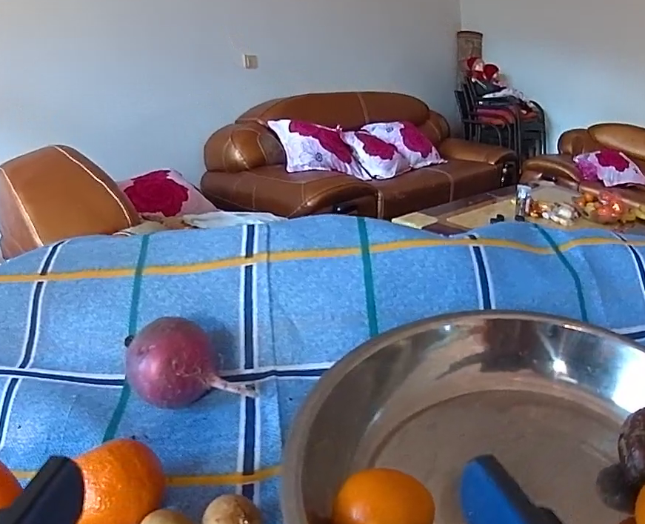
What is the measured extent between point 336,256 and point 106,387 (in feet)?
0.56

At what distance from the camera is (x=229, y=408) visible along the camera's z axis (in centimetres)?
24.2

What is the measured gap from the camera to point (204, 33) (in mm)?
2388

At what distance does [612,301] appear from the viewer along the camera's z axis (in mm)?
293

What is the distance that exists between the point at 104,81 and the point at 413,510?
249.3 centimetres

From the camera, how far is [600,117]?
10.859ft

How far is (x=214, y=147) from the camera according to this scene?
8.187ft

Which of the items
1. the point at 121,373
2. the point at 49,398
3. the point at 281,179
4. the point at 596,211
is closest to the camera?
the point at 49,398

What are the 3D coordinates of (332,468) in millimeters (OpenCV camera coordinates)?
(6, 89, 183)

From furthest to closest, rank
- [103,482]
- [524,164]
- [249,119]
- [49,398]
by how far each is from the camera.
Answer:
[524,164]
[249,119]
[49,398]
[103,482]

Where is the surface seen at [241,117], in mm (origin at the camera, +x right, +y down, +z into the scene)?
(-480, -904, 2683)

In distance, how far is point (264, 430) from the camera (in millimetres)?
223

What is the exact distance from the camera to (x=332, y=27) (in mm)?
2999

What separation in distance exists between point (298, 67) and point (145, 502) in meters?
3.08

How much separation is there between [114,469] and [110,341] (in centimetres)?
14.0

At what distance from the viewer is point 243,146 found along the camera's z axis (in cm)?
240.5

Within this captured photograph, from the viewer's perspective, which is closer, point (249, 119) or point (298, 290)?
point (298, 290)

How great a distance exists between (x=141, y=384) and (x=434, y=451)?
0.16 metres

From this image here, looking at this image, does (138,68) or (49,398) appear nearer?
(49,398)

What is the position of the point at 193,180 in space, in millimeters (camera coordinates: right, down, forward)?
(-745, -494, 2576)

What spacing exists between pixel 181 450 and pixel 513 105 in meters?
3.94

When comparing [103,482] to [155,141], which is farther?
[155,141]

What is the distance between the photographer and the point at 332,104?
9.427 feet
